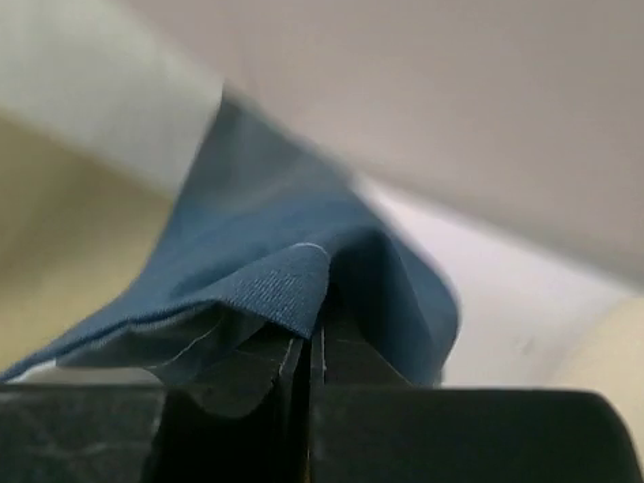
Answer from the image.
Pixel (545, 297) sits 66.2cm from the camera.
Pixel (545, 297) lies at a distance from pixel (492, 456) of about 68.8cm.
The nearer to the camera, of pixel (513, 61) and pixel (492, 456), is pixel (492, 456).
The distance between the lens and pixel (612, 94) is 52.4cm.
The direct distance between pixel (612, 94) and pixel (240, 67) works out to 56.8cm.
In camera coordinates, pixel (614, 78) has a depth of 51.3cm.
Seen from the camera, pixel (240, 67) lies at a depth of 87.2cm.
